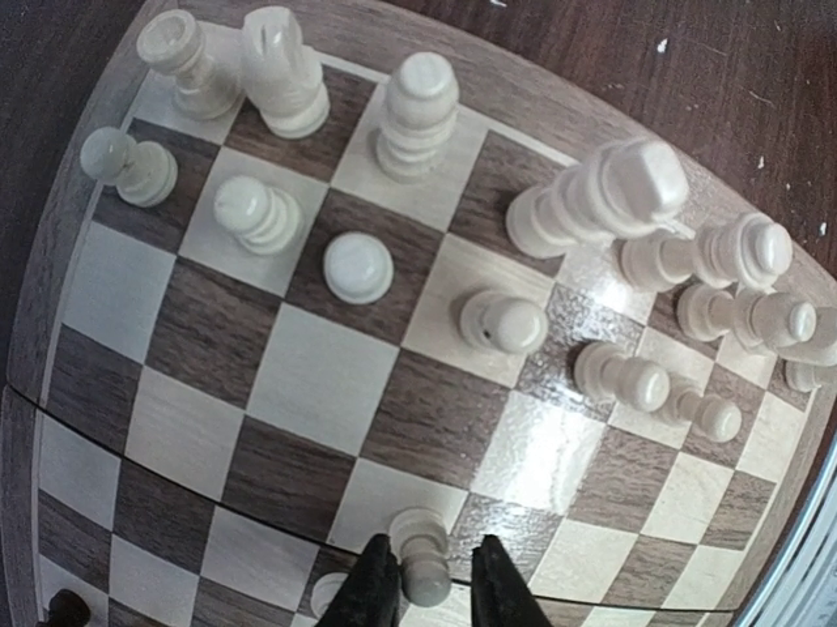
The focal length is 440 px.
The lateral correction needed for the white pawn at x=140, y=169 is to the left.
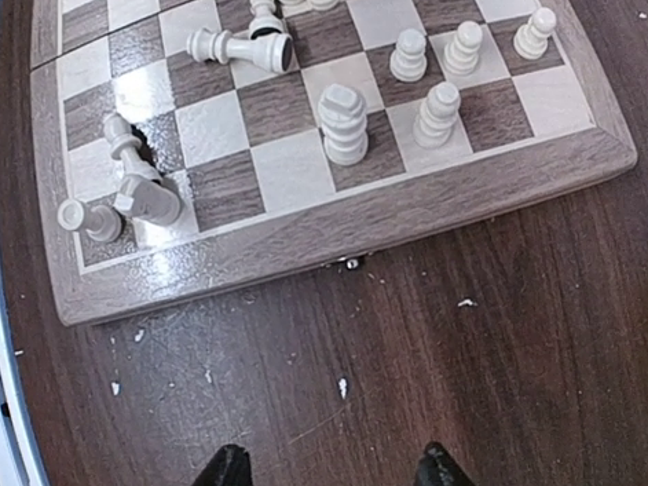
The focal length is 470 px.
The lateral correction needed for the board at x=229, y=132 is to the left.
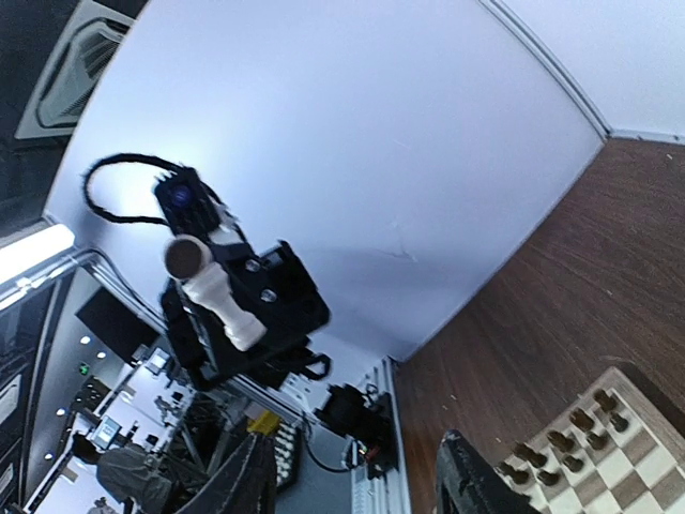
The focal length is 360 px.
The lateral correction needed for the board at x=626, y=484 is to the right.
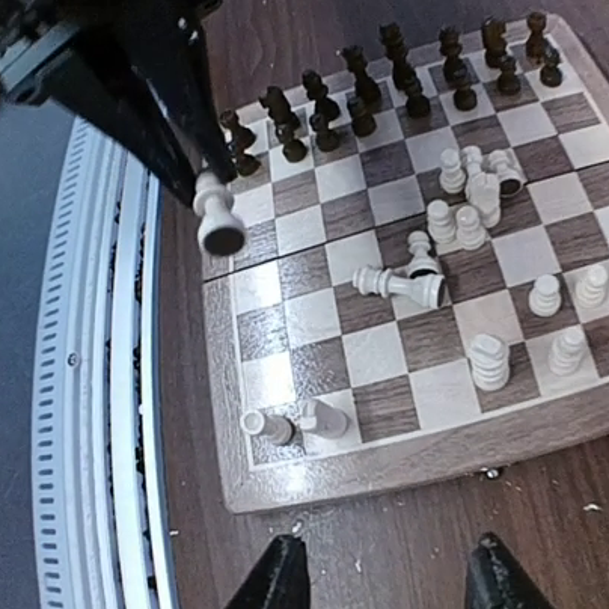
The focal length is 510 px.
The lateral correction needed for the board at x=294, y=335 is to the left.
